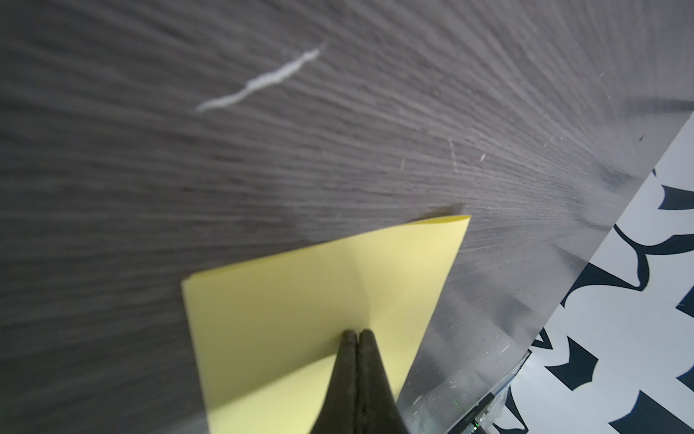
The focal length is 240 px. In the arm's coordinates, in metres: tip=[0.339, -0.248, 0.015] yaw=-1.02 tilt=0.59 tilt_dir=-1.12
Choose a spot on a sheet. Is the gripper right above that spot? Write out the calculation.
Sheet: pixel (300, 293)
Going straight down, the gripper lands at: (346, 341)
Error right in the image ~ -0.016 m
Error up in the image ~ 0.035 m
Image right, in the arm's axes = (cos(yaw), sin(yaw)) = (cos(-1.02), sin(-1.02)) = (0.523, -0.852)
Image up, in the arm's axes = (-sin(yaw), cos(yaw)) = (0.852, 0.523)
Move = error right * image right + error up * image up = -0.016 * (0.523, -0.852) + 0.035 * (0.852, 0.523) = (0.021, 0.032) m
New position = tip + move = (0.339, -0.248) + (0.021, 0.032) = (0.360, -0.216) m
Length of the move = sqrt(0.021**2 + 0.032**2) = 0.038 m
Lined up (within 0.02 m)? 0.038 >= 0.02, so no
